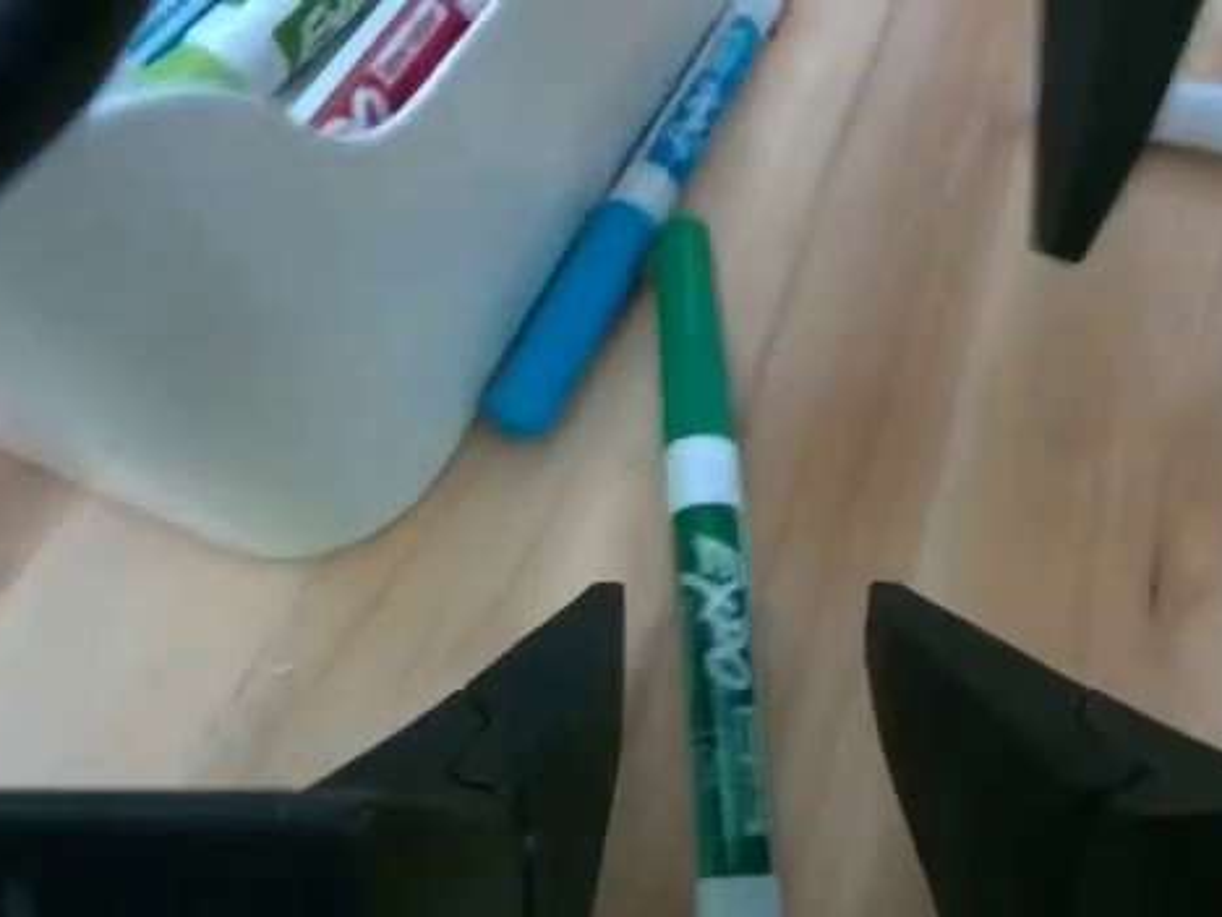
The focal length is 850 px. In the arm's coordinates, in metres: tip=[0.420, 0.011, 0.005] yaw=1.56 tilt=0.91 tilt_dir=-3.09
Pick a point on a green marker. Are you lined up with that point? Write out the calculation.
Green marker: pixel (706, 565)
Where the gripper would land if lowered vertically: (752, 649)
Gap right in the image ≈ -0.006 m
Gap up in the image ≈ 0.012 m
Image right, in the arm's axes = (cos(yaw), sin(yaw)) = (cos(1.56), sin(1.56)) = (0.011, 1.000)
Image up, in the arm's axes = (-sin(yaw), cos(yaw)) = (-1.000, 0.011)
Move = gap right × image right + gap up × image up = -0.006 × (0.011, 1.000) + 0.012 × (-1.000, 0.011) = (-0.012, -0.006) m
New position = tip + move = (0.420, 0.011) + (-0.012, -0.006) = (0.408, 0.005) m
Distance to move = √((-0.012)² + (-0.006)²) = 0.013 m
Lined up (within 0.02 m)? 0.013 < 0.02, so yes
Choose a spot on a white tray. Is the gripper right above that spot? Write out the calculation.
White tray: pixel (278, 340)
Where the gripper would land if lowered vertically: (752, 649)
Gap right in the image ≈ -0.051 m
Gap up in the image ≈ 0.019 m
Image right, in the arm's axes = (cos(yaw), sin(yaw)) = (cos(1.56), sin(1.56)) = (0.011, 1.000)
Image up, in the arm's axes = (-sin(yaw), cos(yaw)) = (-1.000, 0.011)
Move = gap right × image right + gap up × image up = -0.051 × (0.011, 1.000) + 0.019 × (-1.000, 0.011) = (-0.020, -0.051) m
New position = tip + move = (0.420, 0.011) + (-0.020, -0.051) = (0.400, -0.040) m
Distance to move = √((-0.020)² + (-0.051)²) = 0.055 m
Lined up (within 0.02 m)? 0.055 ≥ 0.02, so no
